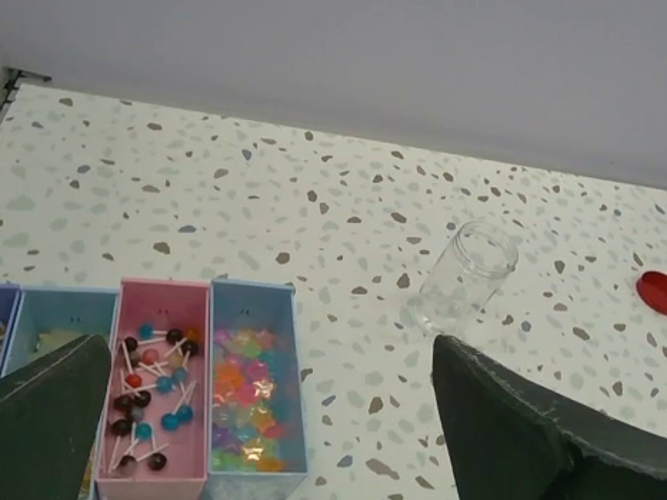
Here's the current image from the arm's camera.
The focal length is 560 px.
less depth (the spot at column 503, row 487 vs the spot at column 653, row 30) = spot at column 503, row 487
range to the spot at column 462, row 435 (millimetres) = 116
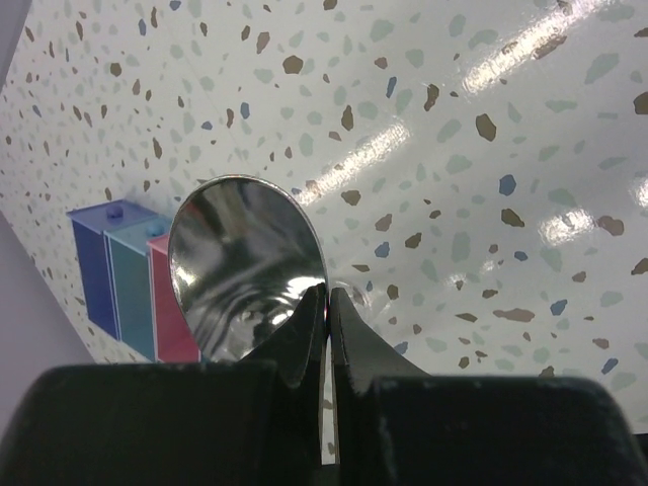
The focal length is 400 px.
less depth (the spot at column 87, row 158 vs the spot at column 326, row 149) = spot at column 326, row 149
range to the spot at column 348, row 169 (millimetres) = 358
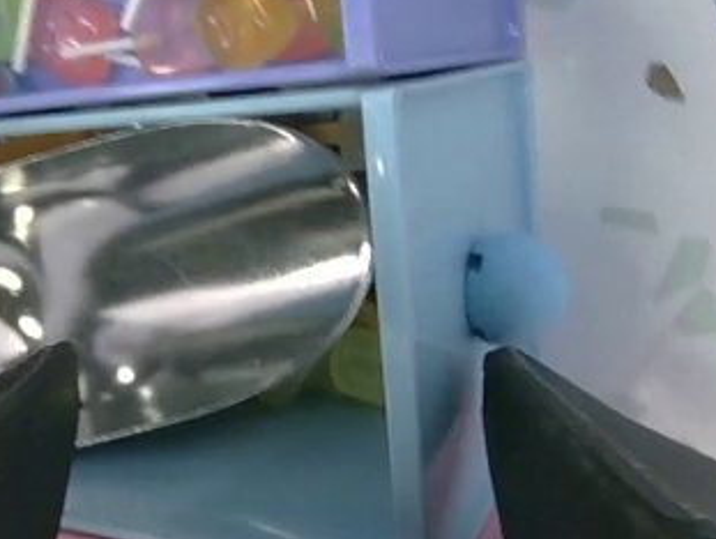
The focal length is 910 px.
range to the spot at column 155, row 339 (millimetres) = 171
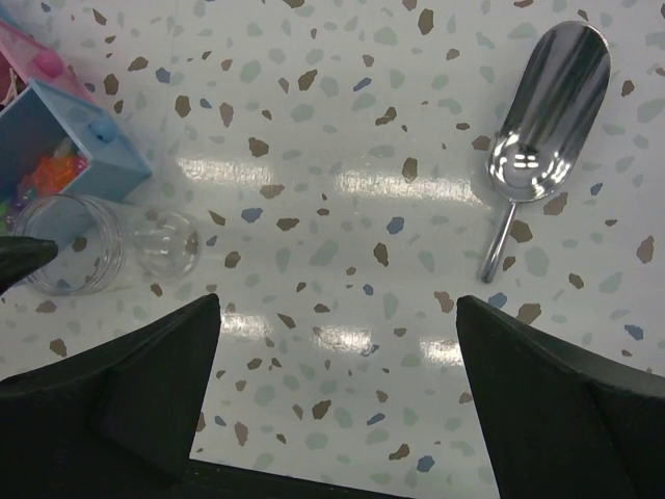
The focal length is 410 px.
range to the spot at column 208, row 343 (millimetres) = 136
